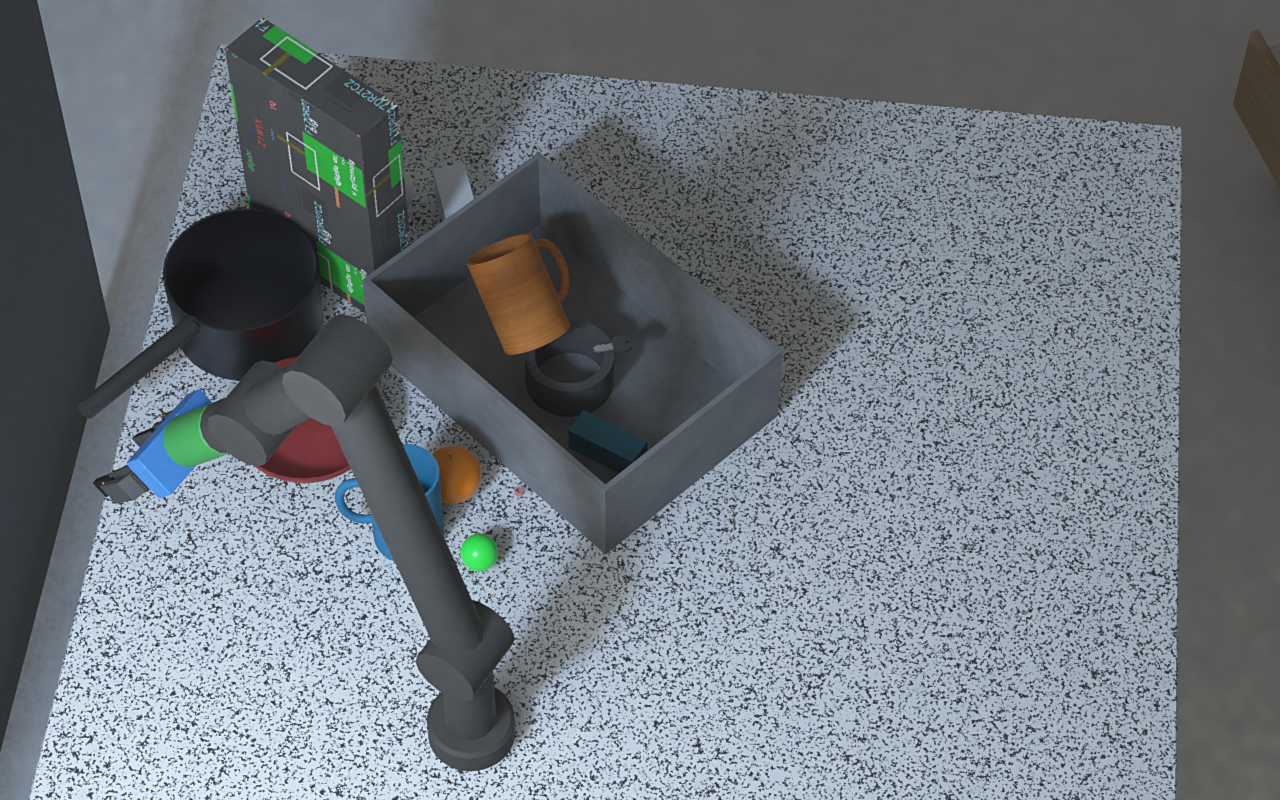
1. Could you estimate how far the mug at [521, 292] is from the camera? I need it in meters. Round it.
3.3 m, roughly.
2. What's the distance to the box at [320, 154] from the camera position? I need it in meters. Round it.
I'd say 3.3 m.
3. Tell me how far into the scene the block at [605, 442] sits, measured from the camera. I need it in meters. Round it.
That's 3.3 m.
